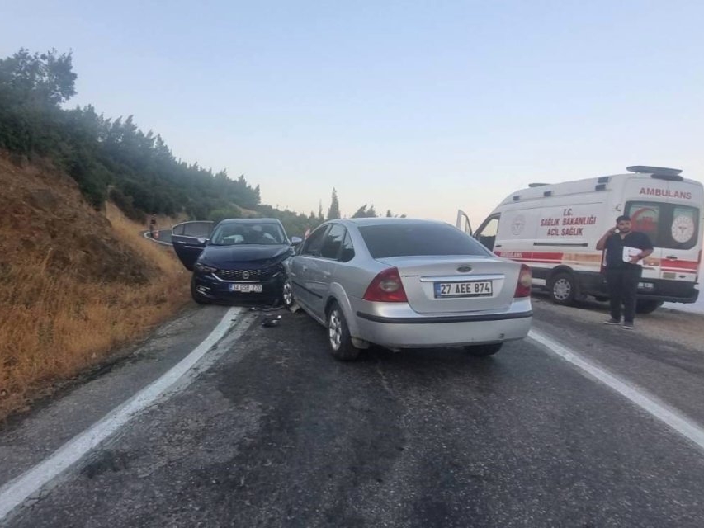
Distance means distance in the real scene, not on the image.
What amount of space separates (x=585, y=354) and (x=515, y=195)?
7896 mm

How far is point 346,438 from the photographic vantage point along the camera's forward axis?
353cm

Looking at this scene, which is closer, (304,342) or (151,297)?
(304,342)

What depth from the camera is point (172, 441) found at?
129 inches

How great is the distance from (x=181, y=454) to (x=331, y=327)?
110 inches

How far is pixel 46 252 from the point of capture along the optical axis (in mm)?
8482

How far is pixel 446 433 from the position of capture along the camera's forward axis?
12.2 ft

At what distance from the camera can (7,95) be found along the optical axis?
1144 centimetres

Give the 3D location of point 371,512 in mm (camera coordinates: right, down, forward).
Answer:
(88, 1231, 2682)

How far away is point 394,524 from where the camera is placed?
2595mm

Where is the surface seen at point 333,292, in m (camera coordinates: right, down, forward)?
(-0.22, 0.30, 5.73)

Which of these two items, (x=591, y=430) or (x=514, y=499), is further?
(x=591, y=430)

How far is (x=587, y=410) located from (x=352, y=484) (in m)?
2.28

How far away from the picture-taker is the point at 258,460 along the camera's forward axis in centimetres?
313

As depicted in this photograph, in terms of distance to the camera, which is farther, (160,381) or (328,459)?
(160,381)

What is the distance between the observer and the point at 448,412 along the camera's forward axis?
4.13 metres

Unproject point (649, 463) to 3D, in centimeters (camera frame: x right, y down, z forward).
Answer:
(176, 120, 347)

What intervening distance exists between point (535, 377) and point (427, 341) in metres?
1.17

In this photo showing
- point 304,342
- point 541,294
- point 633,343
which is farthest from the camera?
point 541,294

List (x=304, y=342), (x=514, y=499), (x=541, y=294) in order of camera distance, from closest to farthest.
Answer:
(x=514, y=499)
(x=304, y=342)
(x=541, y=294)

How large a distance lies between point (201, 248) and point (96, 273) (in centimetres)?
218

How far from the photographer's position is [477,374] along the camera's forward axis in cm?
519

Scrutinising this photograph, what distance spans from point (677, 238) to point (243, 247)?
317 inches
